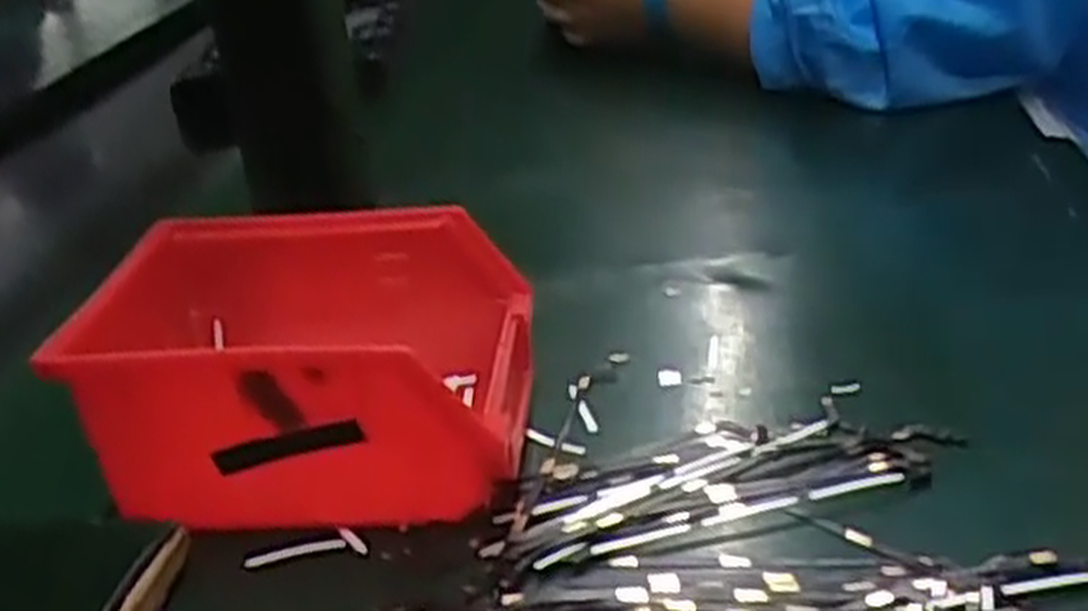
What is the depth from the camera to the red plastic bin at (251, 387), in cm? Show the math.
Edges: (31, 365), (531, 340)
Real span across the view ~ 17.3 cm
Span in pixels = sqrt((531 - 31)**2 + (365 - 340)**2) = 501 px
Focal length ~ 1150 px
Distance from the camera = focal length * real span / span in pixels = 1150 * 17.3 / 501 = 39.7 cm
